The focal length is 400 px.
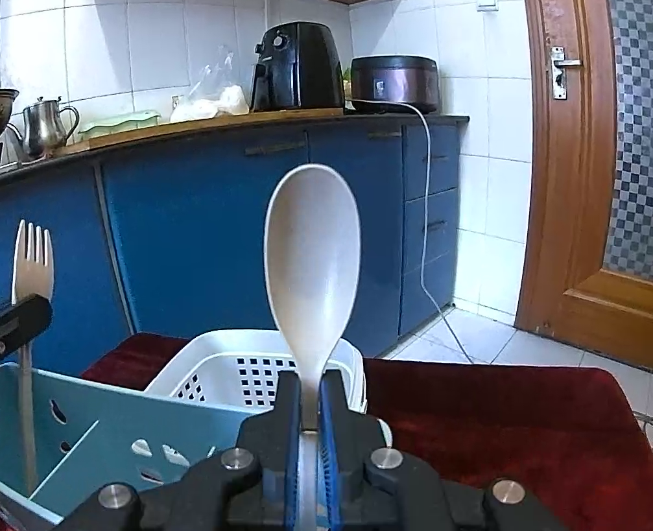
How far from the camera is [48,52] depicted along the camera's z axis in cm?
77.5

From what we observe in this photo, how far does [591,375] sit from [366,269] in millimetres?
823

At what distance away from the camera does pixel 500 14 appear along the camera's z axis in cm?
110.1

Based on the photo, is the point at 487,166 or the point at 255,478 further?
the point at 487,166

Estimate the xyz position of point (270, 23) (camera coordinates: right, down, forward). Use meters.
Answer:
(-0.194, -0.890, 1.252)

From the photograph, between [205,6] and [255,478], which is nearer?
[255,478]

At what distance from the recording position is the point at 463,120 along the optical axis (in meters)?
1.33

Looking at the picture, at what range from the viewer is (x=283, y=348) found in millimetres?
279

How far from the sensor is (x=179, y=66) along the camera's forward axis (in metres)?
1.07

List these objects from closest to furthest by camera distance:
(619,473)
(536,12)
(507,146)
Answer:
1. (619,473)
2. (536,12)
3. (507,146)

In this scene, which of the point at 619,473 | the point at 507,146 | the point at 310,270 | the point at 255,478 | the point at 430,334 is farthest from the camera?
the point at 430,334

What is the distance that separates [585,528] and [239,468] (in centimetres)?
25.3

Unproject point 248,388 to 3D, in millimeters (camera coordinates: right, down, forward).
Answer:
(-60, 95, 294)

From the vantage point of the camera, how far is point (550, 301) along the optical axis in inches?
50.79

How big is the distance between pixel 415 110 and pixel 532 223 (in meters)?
0.57

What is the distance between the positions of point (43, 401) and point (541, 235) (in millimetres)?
1429

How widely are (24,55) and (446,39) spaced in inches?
55.16

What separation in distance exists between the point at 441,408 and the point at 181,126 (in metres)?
0.59

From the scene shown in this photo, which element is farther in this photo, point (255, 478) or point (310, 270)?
point (310, 270)

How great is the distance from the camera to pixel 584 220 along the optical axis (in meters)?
1.12

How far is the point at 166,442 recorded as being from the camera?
0.14 metres

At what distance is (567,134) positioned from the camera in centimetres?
107.8

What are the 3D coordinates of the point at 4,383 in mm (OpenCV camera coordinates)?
(-164, 59, 148)
